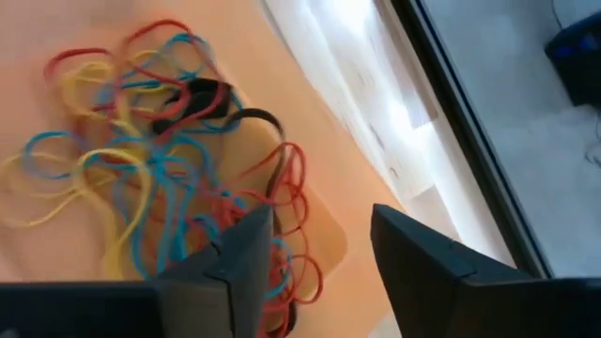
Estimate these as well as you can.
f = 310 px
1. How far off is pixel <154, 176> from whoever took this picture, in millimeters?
183 mm.
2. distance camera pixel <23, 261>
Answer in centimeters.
16.2 cm.
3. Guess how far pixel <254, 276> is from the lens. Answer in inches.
3.0 in.
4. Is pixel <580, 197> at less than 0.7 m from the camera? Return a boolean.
False
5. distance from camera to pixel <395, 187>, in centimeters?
26.5 cm.
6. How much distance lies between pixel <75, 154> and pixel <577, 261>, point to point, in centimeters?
231.0 cm.
